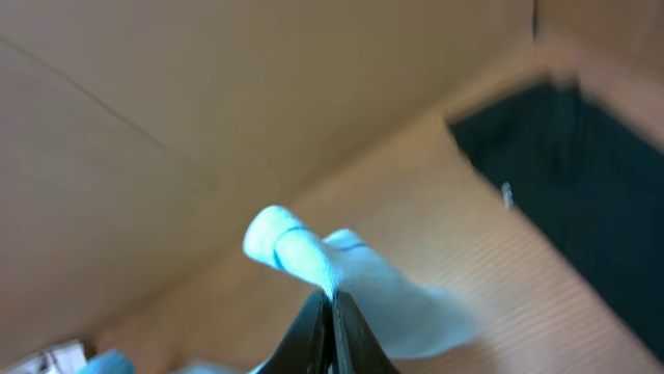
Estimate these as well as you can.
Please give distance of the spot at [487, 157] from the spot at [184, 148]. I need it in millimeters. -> Approx. 485 mm.
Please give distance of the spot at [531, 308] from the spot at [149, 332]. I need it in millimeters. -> Approx. 705 mm.
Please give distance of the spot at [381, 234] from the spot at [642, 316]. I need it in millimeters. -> Approx. 343 mm.
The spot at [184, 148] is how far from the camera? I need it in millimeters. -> Approx. 506 mm.
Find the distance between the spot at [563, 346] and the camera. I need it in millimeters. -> Approx. 409 mm.
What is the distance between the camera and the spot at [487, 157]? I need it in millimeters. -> Approx. 559 mm.
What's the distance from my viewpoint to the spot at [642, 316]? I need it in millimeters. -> Approx. 389 mm.
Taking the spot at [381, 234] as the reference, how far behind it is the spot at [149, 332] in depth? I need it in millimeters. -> Approx. 114 mm.
